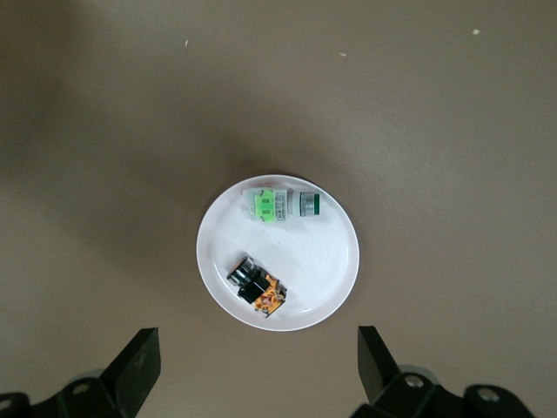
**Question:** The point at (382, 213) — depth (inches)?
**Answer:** ~14.7 in

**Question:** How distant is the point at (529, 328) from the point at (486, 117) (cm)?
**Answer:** ~24.3 cm

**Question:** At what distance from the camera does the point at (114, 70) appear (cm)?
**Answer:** ~37.9 cm

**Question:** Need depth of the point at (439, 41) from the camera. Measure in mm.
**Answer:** ~334 mm

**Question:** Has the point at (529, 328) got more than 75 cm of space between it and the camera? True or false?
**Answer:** False

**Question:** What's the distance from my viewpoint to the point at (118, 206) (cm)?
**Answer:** ~41.1 cm

